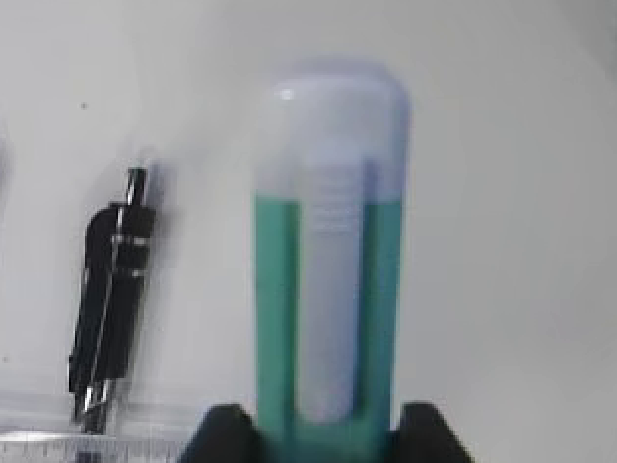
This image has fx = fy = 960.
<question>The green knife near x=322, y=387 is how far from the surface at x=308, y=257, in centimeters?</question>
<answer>1.5</answer>
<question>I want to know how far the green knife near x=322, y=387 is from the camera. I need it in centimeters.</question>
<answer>10.1</answer>
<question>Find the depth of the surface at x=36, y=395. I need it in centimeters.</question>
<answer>25.0</answer>
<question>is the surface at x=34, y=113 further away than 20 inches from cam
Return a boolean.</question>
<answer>False</answer>
